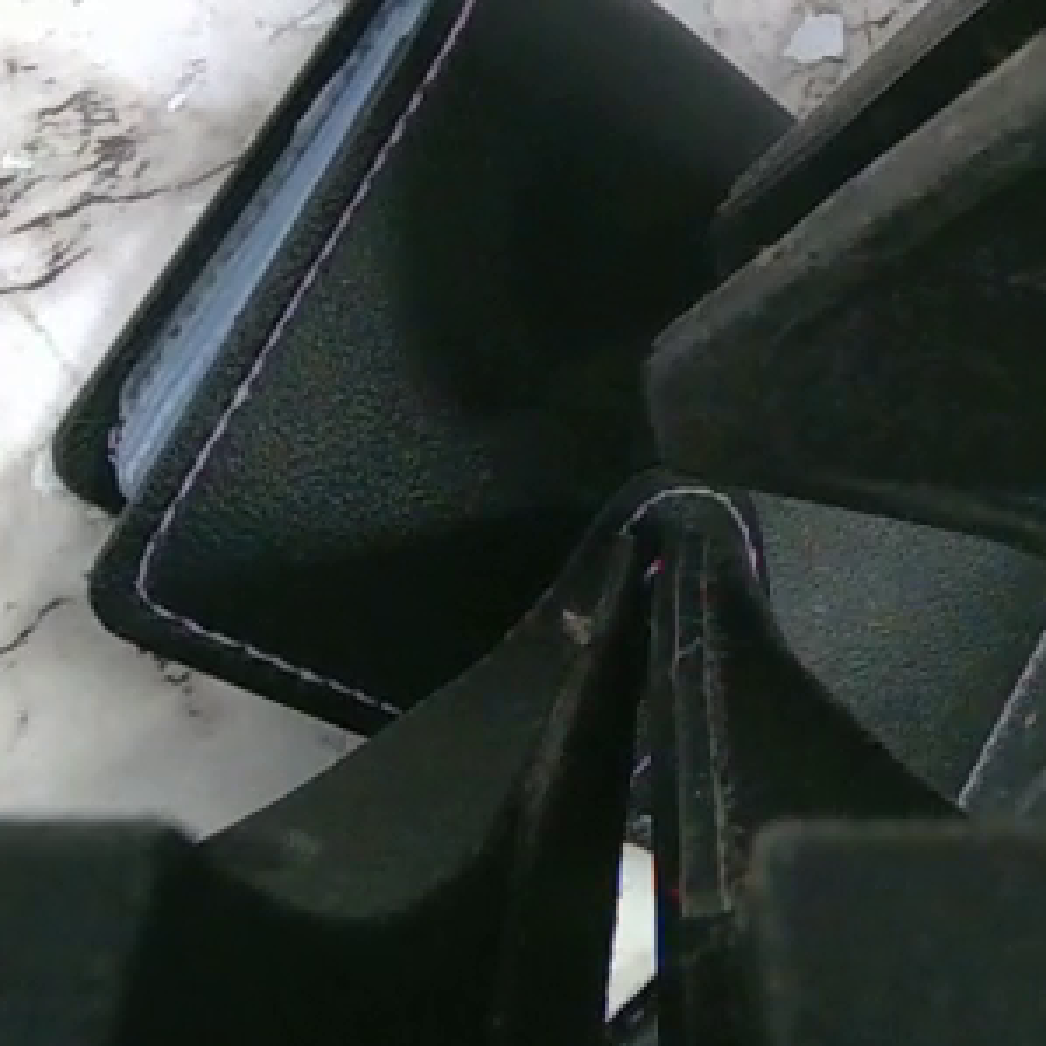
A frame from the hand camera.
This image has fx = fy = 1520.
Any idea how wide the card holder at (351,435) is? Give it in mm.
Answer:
47 mm
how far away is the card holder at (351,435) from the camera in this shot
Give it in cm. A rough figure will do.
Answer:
14 cm
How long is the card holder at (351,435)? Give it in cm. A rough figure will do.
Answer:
7 cm
